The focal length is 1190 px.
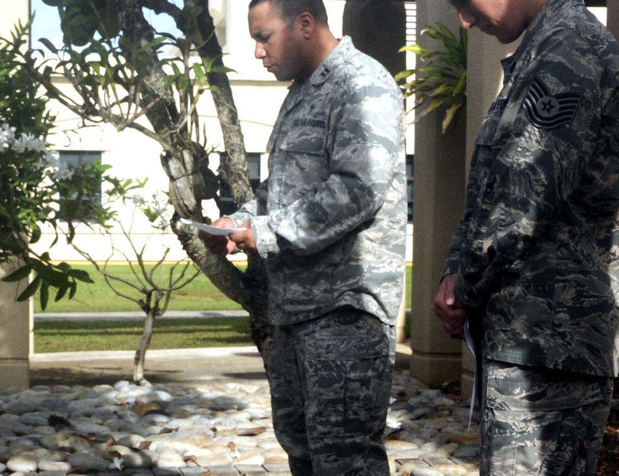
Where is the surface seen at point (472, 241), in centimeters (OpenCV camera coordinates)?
(35, 1, 253)

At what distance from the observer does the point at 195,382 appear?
30.8ft

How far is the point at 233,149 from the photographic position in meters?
5.45

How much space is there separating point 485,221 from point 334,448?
4.19ft

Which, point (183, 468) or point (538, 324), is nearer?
point (538, 324)

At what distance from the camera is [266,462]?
645 cm

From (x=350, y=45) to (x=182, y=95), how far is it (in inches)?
72.2

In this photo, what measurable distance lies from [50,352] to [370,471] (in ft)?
28.1

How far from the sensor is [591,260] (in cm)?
254

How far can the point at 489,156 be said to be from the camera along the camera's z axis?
2598 mm

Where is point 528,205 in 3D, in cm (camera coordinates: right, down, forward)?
(45, -7, 242)

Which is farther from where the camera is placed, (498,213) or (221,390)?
(221,390)

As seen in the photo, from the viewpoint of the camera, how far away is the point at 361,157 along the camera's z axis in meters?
3.54

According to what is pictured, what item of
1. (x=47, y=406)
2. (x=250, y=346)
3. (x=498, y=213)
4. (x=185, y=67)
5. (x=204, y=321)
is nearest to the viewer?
(x=498, y=213)

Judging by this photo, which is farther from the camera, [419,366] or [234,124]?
[419,366]

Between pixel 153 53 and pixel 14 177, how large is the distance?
40.0 inches

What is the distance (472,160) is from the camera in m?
2.74

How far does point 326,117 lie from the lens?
144 inches

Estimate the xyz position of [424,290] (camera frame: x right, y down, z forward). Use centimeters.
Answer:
(94, 42, 963)

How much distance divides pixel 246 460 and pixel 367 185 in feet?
10.9

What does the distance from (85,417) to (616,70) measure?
587 centimetres

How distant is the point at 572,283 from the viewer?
8.24 feet

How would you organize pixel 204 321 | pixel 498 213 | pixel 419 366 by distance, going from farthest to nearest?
1. pixel 204 321
2. pixel 419 366
3. pixel 498 213
